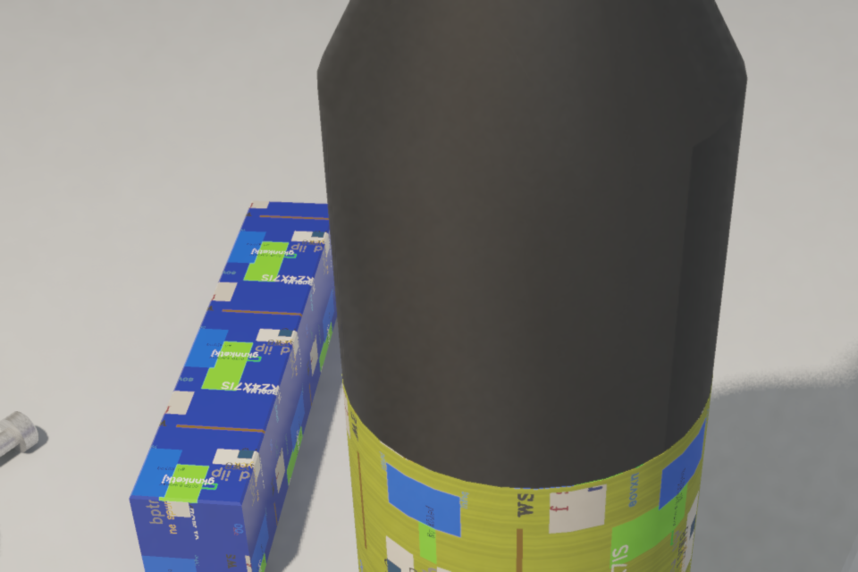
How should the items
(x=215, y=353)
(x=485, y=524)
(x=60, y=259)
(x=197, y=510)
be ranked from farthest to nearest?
1. (x=60, y=259)
2. (x=215, y=353)
3. (x=197, y=510)
4. (x=485, y=524)

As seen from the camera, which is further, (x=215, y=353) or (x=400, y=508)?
(x=215, y=353)

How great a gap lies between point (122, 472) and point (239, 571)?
0.085m

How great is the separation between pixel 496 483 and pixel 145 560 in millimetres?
211

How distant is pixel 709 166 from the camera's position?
26.5 centimetres

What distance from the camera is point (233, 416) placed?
0.482 meters

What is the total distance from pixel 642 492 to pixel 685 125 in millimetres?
90

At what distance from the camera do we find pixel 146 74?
2.612ft

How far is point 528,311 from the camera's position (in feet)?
0.878

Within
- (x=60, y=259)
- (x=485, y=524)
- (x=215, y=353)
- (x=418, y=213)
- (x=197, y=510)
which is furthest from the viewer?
(x=60, y=259)

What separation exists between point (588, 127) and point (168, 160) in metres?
0.497

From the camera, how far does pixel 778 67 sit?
0.780 metres

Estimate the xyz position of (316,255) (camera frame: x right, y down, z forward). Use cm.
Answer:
(-4.5, -1.2, 56.0)

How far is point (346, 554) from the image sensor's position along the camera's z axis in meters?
0.491

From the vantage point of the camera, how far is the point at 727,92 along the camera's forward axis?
266 mm

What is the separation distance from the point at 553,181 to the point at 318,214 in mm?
341

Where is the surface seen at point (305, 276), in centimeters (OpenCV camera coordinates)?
(-4.9, -0.4, 54.8)

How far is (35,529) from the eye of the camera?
50.5 cm

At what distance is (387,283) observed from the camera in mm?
278

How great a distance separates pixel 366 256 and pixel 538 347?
3.9 centimetres

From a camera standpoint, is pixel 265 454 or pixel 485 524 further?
pixel 265 454

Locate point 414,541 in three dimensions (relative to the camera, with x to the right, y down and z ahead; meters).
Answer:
(-0.003, 0.059, 0.318)

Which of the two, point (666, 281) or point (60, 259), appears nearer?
point (666, 281)
